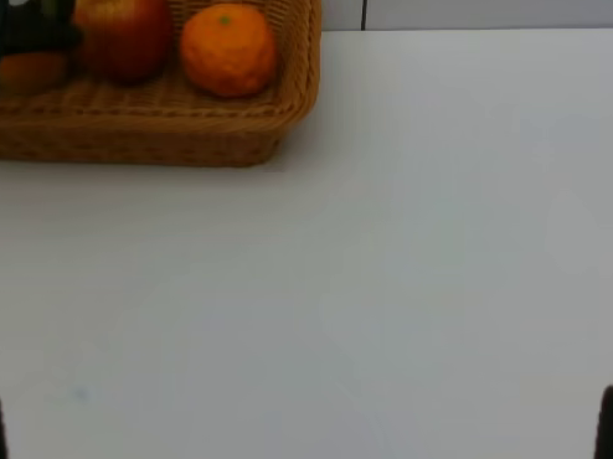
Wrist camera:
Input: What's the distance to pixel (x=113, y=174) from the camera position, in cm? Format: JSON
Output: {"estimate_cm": 55.4}
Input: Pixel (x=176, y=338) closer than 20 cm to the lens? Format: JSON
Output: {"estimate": false}
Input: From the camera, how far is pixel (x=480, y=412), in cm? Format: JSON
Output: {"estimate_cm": 43.3}
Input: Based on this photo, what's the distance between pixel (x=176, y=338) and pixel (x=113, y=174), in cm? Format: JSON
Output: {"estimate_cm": 15.6}
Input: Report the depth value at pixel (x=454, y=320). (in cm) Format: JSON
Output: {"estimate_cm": 47.6}
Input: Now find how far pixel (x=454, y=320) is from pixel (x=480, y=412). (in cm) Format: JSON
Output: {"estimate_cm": 6.4}
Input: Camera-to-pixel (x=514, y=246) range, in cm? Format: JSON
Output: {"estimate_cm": 51.9}
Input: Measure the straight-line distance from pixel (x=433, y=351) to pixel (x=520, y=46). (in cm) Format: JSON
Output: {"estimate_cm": 34.1}
